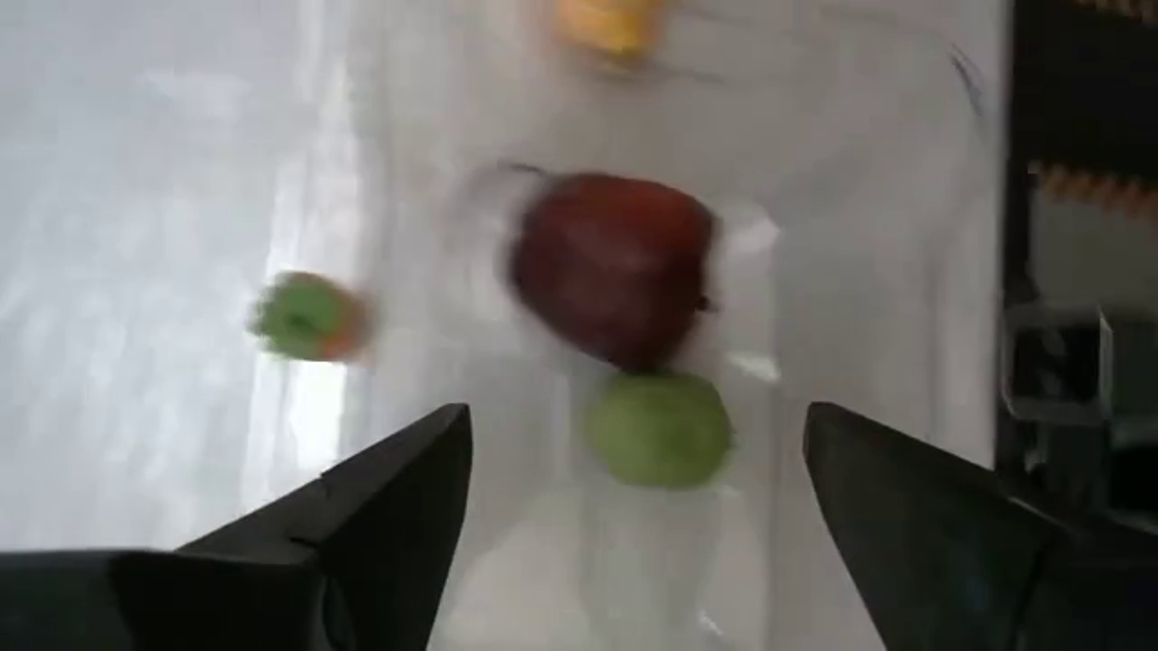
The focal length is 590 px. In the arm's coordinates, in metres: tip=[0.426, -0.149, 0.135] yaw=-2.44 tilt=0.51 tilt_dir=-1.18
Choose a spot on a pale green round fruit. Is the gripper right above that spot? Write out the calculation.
Pale green round fruit: at (657, 418)
Spot straight below the gripper: (554, 420)
Offset right in the image: about 0.028 m
Offset up in the image: about 0.002 m
Image right, in the arm's axes = (cos(yaw), sin(yaw)) = (cos(-2.44), sin(-2.44)) = (-0.764, -0.645)
Image up, in the arm's axes = (-sin(yaw), cos(yaw)) = (0.645, -0.764)
Move = offset right * image right + offset up * image up = 0.028 * (-0.764, -0.645) + 0.002 * (0.645, -0.764) = (-0.020, -0.020) m
Target = tip + move = (0.426, -0.149) + (-0.020, -0.020) = (0.406, -0.169) m
Length of the move = sqrt((-0.020)^2 + (-0.020)^2) = 0.028 m
Lined up (within 0.02 m)? 0.028 >= 0.02, so no
